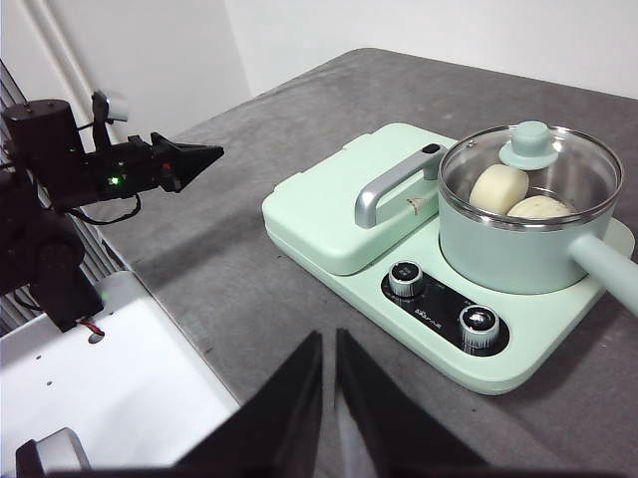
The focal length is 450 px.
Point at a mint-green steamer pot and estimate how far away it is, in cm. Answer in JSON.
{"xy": [510, 254], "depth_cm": 39.6}
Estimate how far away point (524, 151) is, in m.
0.392
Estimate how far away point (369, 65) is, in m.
1.060
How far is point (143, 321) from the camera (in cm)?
56.1
